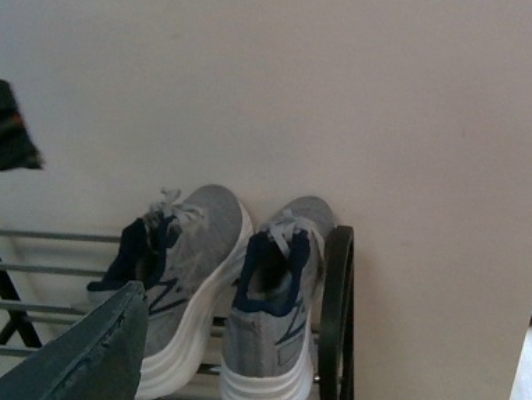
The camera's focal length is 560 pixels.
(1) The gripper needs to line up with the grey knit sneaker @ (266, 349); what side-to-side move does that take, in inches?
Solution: Approximately 2.7 inches left.
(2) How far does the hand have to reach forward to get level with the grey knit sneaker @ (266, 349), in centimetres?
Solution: Close to 27.3 centimetres.
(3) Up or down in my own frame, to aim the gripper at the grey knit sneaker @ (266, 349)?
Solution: Go down.
